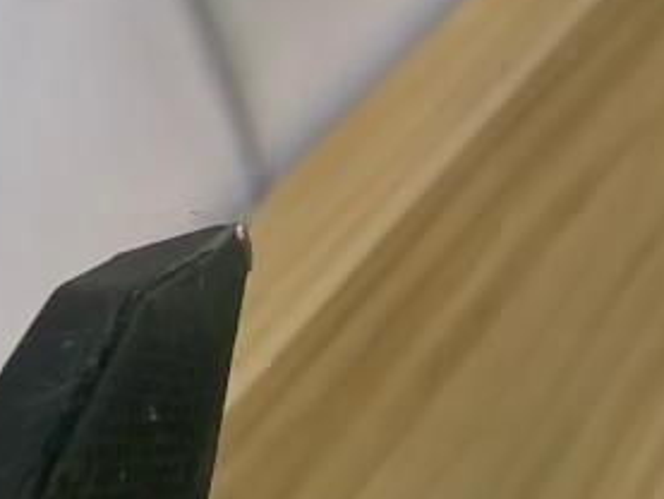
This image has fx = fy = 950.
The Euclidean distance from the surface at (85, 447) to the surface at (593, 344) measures 29.0 cm.
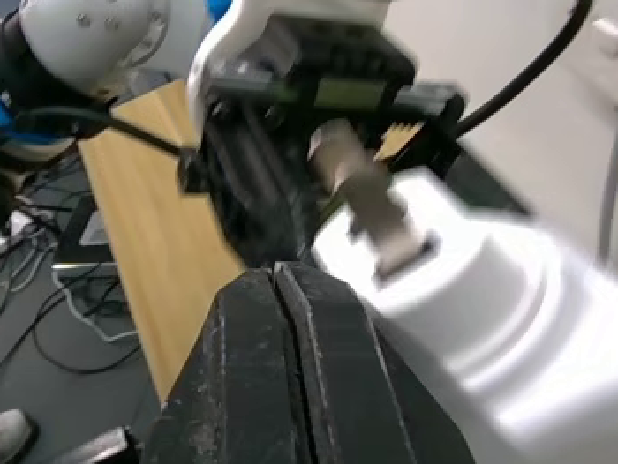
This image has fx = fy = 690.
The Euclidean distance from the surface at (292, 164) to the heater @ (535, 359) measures 9.4 cm.
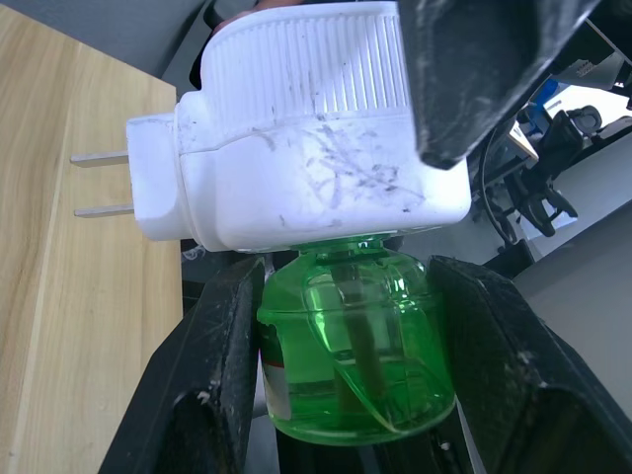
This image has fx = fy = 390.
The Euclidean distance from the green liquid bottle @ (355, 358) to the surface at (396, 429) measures 1.6 cm.
